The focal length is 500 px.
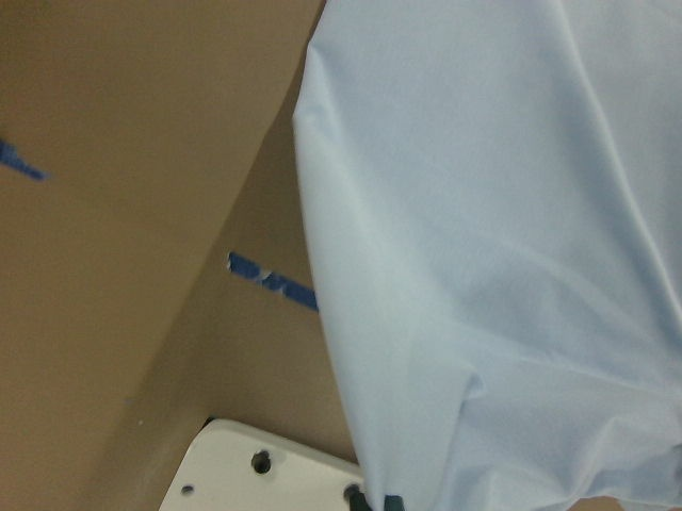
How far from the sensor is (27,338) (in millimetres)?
257

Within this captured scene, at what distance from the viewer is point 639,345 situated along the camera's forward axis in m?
0.34

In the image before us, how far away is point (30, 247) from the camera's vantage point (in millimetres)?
251

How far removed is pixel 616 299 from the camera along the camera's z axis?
331 mm

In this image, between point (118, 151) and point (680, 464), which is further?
point (680, 464)

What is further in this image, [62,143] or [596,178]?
[596,178]

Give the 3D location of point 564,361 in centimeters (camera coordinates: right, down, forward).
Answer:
(14.5, 6.7, 32.2)

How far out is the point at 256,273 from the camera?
0.910ft

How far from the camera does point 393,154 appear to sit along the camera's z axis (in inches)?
11.21

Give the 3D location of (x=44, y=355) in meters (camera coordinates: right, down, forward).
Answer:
(-0.156, 0.051, 0.260)

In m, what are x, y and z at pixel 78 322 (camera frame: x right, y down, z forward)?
(-0.139, 0.034, 0.261)

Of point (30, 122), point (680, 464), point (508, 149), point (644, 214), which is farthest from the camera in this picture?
point (680, 464)

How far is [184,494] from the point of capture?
0.935 ft

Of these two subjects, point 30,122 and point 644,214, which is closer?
point 30,122

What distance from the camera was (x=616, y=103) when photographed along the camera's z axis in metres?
0.31

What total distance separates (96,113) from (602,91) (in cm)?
29.4

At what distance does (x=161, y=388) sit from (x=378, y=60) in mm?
218

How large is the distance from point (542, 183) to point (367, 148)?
0.375ft

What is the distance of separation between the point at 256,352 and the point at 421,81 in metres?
0.18

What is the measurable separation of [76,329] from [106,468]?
8.1 centimetres

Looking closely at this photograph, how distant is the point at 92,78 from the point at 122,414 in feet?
0.58

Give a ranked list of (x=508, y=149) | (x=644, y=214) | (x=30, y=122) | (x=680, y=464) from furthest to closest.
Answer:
(x=680, y=464)
(x=644, y=214)
(x=508, y=149)
(x=30, y=122)

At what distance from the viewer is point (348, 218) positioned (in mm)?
273
